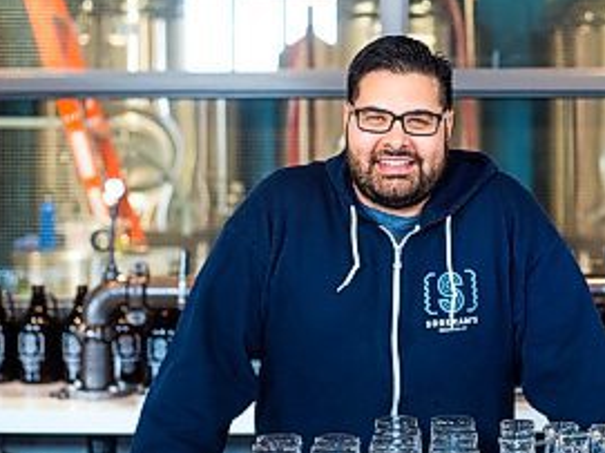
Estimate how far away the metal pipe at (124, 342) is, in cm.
418.0
